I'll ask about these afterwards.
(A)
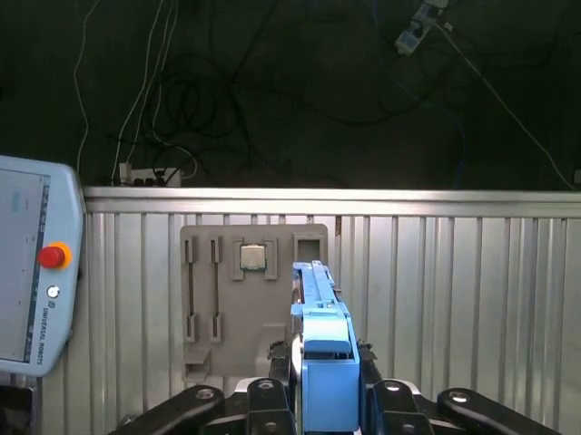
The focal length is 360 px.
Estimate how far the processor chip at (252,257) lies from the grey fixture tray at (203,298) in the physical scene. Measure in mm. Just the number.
93

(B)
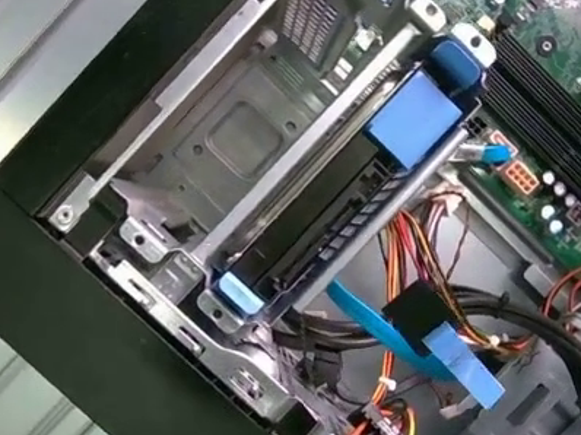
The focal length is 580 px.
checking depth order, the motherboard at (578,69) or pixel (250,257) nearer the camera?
pixel (250,257)

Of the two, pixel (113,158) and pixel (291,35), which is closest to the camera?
pixel (113,158)

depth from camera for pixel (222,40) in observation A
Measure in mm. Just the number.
1316

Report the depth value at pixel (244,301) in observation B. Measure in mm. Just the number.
189

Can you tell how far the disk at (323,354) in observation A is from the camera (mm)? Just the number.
135

